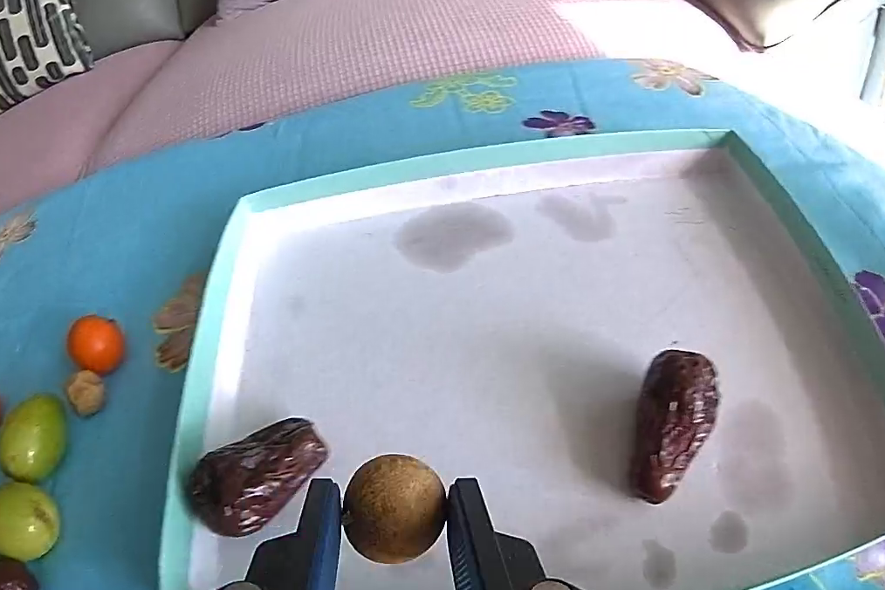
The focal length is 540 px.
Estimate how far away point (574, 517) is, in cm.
17.8
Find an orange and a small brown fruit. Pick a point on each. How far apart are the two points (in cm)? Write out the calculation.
Orange: pixel (96, 338), depth: about 25.9 cm
Small brown fruit: pixel (392, 511), depth: about 11.4 cm
Gap in the image plane: about 16.5 cm
Depth gap = 25.9 - 11.4 = 14.5 cm
Distance = sqrt(gap in the image plane^2 + depth gap^2) = sqrt(16.5^2 + 14.5^2) = 22.0 cm
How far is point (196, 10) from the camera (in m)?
0.801
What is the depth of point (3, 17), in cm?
61.9
